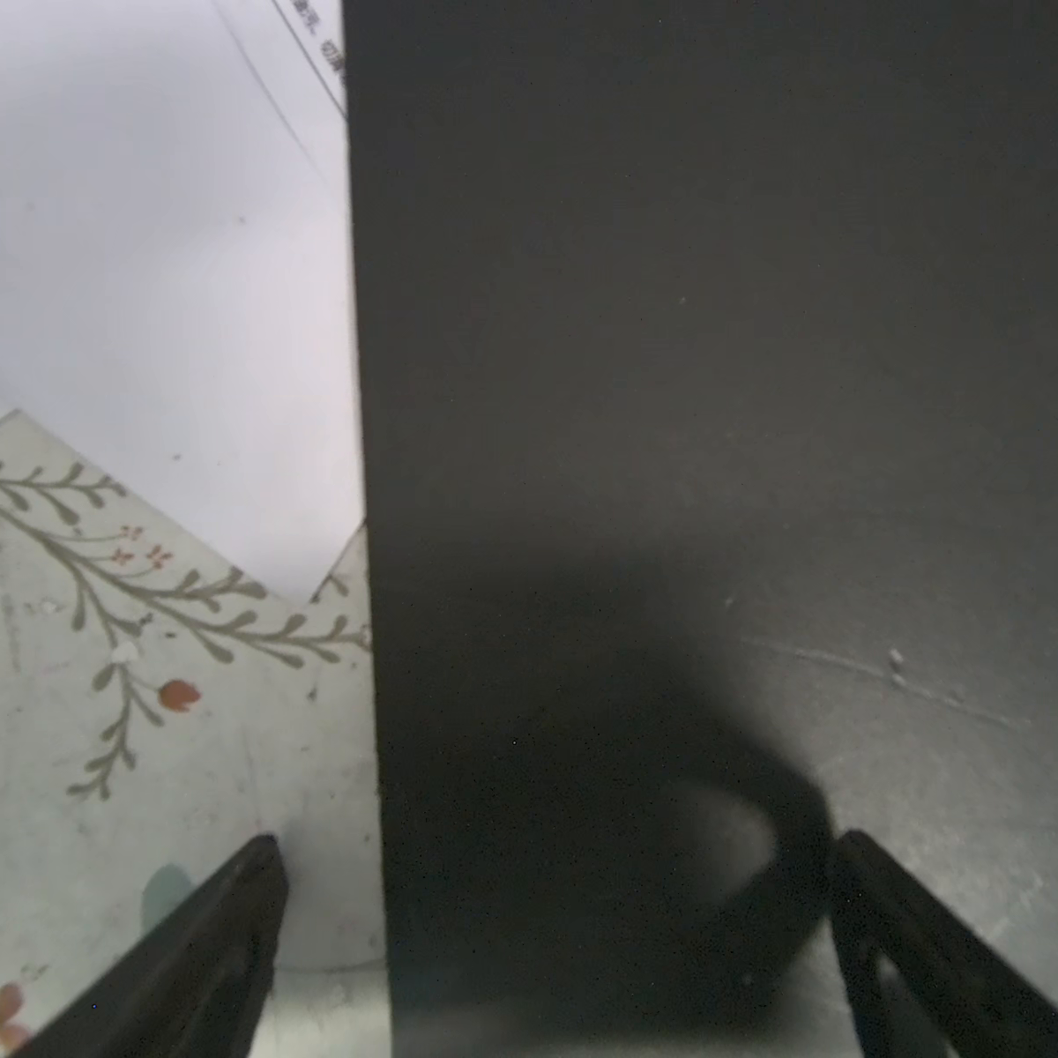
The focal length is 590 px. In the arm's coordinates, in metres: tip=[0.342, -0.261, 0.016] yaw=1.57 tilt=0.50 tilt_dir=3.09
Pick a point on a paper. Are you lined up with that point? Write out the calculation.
Paper: pixel (59, 174)
Spot straight below the gripper: (552, 867)
Offset right in the image ≈ -0.080 m
Offset up in the image ≈ 0.105 m
Image right, in the arm's axes = (cos(yaw), sin(yaw)) = (cos(1.57), sin(1.57)) = (0.001, 1.000)
Image up, in the arm's axes = (-sin(yaw), cos(yaw)) = (-1.000, 0.001)
Move = offset right × image right + offset up × image up = -0.080 × (0.001, 1.000) + 0.105 × (-1.000, 0.001) = (-0.105, -0.080) m
Target = tip + move = (0.342, -0.261) + (-0.105, -0.080) = (0.237, -0.341) m
Distance to move = √((-0.105)² + (-0.080)²) = 0.132 m
Lined up (within 0.02 m)? 0.132 ≥ 0.02, so no
